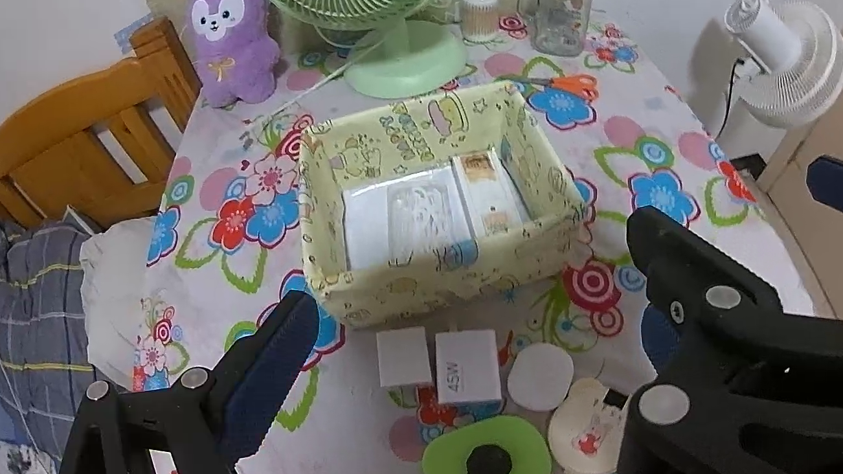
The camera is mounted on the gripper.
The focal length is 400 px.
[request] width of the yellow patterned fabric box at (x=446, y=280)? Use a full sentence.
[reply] Edge to edge, the yellow patterned fabric box at (x=446, y=280) spans 7.7 inches.
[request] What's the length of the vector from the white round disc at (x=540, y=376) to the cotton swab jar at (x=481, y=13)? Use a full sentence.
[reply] The actual distance between the white round disc at (x=540, y=376) and the cotton swab jar at (x=481, y=13) is close to 18.3 inches.
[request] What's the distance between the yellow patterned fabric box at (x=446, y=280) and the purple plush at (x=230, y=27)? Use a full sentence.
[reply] The segment joining the yellow patterned fabric box at (x=446, y=280) and the purple plush at (x=230, y=27) has a length of 17.2 inches.
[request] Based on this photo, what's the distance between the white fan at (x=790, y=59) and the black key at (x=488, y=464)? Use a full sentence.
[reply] The distance separating the white fan at (x=790, y=59) and the black key at (x=488, y=464) is roughly 31.9 inches.
